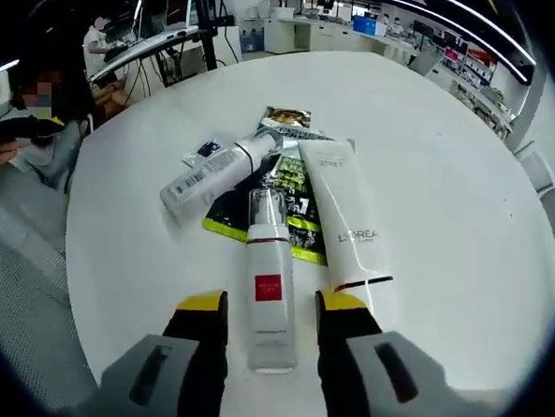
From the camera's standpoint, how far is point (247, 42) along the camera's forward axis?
272.4 centimetres

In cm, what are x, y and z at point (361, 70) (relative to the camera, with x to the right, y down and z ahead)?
(23.6, -37.7, 40.9)

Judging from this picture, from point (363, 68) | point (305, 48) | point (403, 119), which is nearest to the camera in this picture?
point (403, 119)

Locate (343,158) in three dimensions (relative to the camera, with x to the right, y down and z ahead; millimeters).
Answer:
(65, -48, 181)

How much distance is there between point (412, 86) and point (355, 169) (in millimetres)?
513

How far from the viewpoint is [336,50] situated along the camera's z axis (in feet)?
6.05

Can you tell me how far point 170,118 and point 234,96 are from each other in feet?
0.38

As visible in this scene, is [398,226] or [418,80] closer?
[398,226]

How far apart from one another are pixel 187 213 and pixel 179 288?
61 mm

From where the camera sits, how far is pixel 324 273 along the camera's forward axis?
0.455 feet

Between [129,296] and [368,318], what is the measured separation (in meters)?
0.17

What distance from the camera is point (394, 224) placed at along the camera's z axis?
160 millimetres

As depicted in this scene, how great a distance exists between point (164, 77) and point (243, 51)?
270.1cm

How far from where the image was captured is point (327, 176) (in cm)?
16.2

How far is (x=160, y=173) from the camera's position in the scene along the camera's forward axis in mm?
194

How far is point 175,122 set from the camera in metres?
0.25

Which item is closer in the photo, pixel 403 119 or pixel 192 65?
pixel 403 119

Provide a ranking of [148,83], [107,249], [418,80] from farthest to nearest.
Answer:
[148,83] → [418,80] → [107,249]

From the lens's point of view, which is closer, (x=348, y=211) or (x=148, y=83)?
(x=348, y=211)

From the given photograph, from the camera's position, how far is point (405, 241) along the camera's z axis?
15.0 centimetres

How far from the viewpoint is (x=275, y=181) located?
181 mm

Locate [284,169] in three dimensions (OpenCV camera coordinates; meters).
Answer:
(0.006, -0.038, 0.189)

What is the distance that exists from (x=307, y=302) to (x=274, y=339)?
4.4 cm
